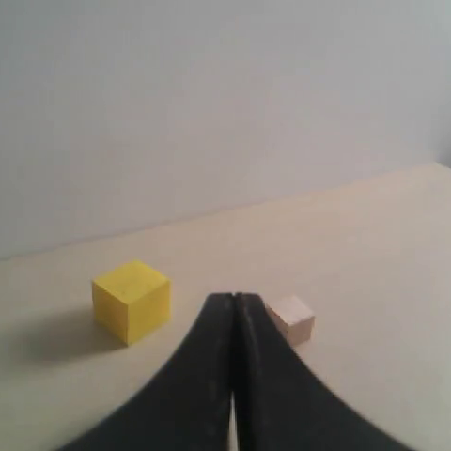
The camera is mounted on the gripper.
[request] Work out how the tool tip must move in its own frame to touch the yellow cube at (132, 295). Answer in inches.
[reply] Move 4.2 inches left, 7.3 inches down and 12.4 inches forward.
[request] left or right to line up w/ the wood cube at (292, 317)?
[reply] For the wood cube at (292, 317), it's right.
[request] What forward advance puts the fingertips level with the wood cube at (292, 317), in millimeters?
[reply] The wood cube at (292, 317) is 326 millimeters ahead.
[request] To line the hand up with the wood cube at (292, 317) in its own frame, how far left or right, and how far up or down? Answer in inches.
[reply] The in-plane displacement from the gripper axis to the wood cube at (292, 317) amounts to 2.5 inches right and 8.6 inches down.
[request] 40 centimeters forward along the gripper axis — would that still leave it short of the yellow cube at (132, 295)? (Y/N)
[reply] N
